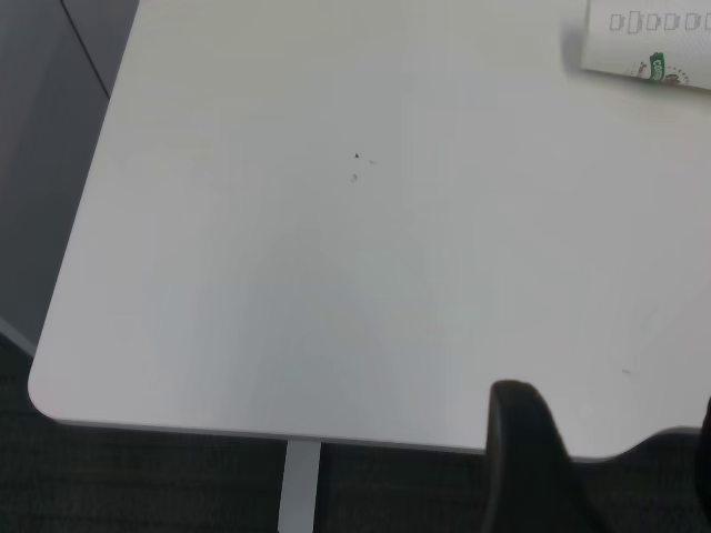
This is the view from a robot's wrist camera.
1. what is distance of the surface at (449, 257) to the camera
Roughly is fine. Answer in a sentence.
The surface at (449, 257) sits 53 centimetres from the camera.
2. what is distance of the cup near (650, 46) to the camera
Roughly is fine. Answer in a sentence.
The cup near (650, 46) sits 56 centimetres from the camera.
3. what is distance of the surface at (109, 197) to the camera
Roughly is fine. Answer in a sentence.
The surface at (109, 197) sits 56 centimetres from the camera.
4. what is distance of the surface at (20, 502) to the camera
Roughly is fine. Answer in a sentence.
The surface at (20, 502) sits 125 centimetres from the camera.
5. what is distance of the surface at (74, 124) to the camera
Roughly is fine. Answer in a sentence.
The surface at (74, 124) sits 108 centimetres from the camera.
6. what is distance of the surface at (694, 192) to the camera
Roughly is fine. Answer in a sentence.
The surface at (694, 192) sits 56 centimetres from the camera.
